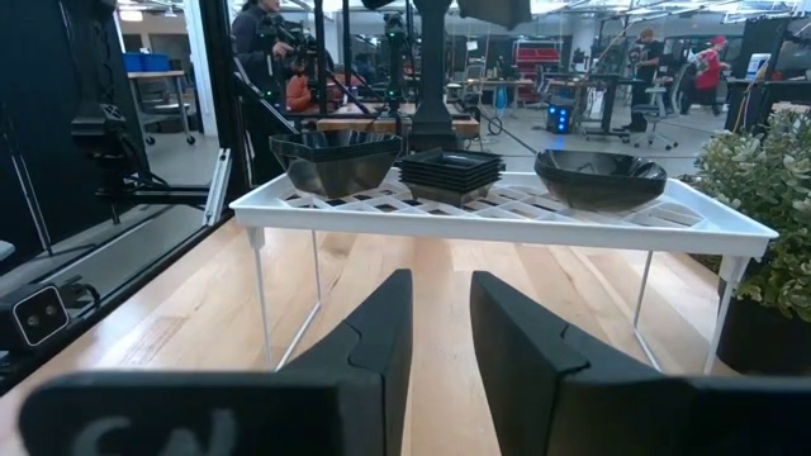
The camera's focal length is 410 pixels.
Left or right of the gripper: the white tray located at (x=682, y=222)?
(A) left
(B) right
(B)

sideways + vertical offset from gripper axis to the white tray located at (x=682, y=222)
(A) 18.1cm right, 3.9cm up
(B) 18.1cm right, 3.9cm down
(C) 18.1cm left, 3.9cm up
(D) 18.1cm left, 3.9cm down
(B)

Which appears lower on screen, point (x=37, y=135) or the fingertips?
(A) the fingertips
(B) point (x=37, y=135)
(A)

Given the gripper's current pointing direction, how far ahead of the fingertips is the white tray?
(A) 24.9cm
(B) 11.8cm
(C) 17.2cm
(C)

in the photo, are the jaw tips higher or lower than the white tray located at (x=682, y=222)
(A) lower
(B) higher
(A)

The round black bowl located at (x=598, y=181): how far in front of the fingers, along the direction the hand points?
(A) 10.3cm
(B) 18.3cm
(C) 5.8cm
(B)

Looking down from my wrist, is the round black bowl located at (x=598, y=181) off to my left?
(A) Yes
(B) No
(B)

